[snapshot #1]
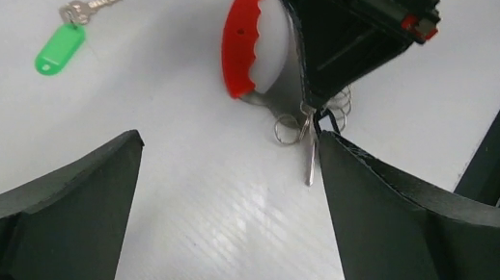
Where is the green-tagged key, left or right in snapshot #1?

left

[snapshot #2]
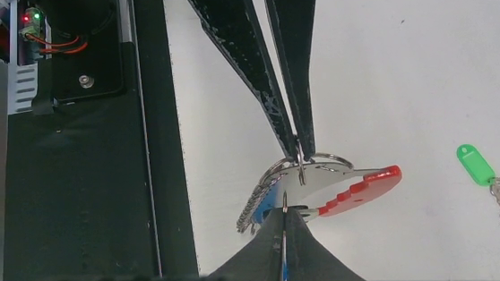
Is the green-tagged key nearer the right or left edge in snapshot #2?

right

